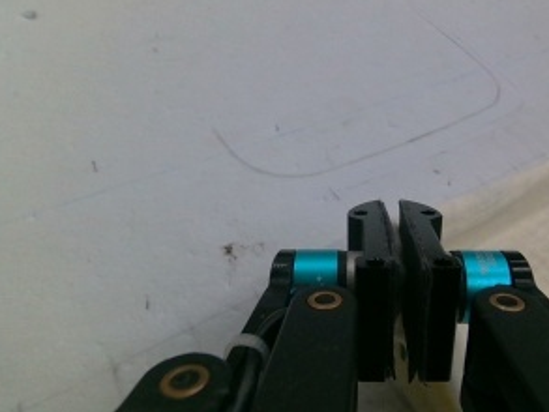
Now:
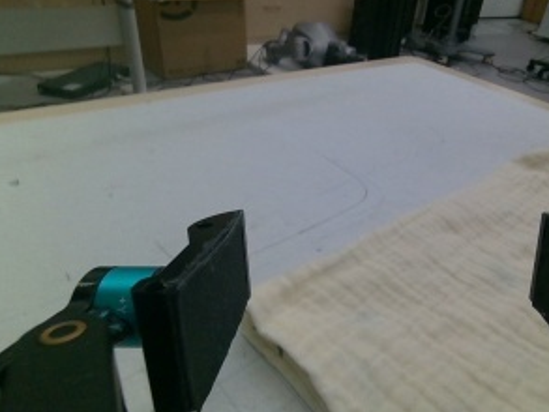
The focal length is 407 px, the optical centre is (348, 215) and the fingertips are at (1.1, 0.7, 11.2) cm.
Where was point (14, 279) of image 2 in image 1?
[24, 159]
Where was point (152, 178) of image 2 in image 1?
[212, 35]
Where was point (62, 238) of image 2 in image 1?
[91, 107]
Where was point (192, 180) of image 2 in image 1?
[264, 44]
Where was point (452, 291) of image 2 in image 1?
out of view
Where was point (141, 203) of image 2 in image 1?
[197, 69]
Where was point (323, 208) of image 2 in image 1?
[442, 109]
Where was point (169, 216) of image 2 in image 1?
[234, 94]
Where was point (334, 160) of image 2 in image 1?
[456, 38]
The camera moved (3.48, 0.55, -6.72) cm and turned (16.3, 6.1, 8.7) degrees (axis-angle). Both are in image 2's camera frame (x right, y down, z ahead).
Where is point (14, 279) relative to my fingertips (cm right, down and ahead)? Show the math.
In image 1: (24, 159)
Lens distortion: small
With the camera's turn undone = (24, 159) rotated by (-16.3, -6.1, -8.7) degrees = (-57, 335)
Parallax in x = -57 - 14 = -71 px
Pixels from centre = -57 - 348 = -405 px
Depth = (focal length * move right - pixels from centre * move ahead) / parallax = (407 * 3.48 - (-405) * (-6.72)) / (-71) = (1416.36 - 2721.6) / (-71) = -1305.24 / (-71) = 18.4 cm
Right of the camera ≈ -15.3 cm
Down from the camera ≈ 2.9 cm
From the fingertips = (right, down, depth) - fingertips = (-15.3, 2.9, 18.4) - (1.1, 0.7, 11.2) = (-16.4, 2.2, 7.2) cm
Between the fingers? no
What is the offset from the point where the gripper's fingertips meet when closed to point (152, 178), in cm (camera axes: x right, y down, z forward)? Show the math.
In image 1: (212, 35)
Lens distortion: small
With the camera's turn undone = (212, 35) rotated by (-16.3, -6.1, -8.7) degrees = (157, 180)
Parallax in x = 157 - 152 = 5 px, too small to triangulate
Depth by eye ≈ 26.6 cm
Right of the camera = (x - centre x) * depth / focal length = (152 - 348) * 26.6 / 407 = -12.8 cm
Down from the camera = (y - centre y) * depth / focal length = (178 - 215) * 26.6 / 407 = -2.4 cm
From the fingertips = (right, down, depth) - fingertips = (-12.8, -2.4, 26.6) - (1.1, 0.7, 11.2) = (-13.9, -3.1, 15.4) cm
Between the fingers? no
